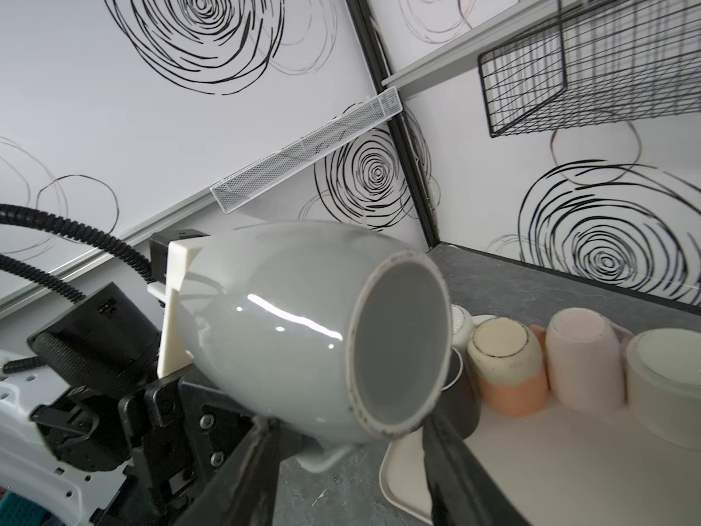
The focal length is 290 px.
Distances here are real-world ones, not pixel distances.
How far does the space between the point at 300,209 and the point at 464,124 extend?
41.4 cm

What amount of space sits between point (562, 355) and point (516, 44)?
404 mm

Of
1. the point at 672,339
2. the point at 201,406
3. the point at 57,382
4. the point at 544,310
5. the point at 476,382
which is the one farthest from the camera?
the point at 544,310

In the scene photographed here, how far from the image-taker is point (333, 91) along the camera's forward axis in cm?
69.8

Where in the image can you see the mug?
(276, 336)

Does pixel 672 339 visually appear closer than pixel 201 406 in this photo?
No

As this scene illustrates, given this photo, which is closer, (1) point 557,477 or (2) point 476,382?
(1) point 557,477

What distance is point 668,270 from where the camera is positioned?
1.457 ft

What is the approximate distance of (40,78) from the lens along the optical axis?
488 millimetres

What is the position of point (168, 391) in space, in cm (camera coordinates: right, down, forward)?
(-10.1, 6.7, 16.5)

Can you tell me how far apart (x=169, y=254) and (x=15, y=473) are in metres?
0.370

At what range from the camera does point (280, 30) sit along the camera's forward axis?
629 millimetres

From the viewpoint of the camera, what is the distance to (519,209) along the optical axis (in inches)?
24.40

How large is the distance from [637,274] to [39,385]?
784 mm

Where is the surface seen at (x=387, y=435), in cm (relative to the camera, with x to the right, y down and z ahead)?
(1.0, 4.3, 7.7)

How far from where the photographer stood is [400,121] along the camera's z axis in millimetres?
760

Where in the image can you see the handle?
(322,455)

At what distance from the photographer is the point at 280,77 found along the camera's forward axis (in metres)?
0.645

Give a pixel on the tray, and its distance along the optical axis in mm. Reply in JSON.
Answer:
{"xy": [532, 469], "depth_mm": 339}

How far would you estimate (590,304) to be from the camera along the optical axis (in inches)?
18.93
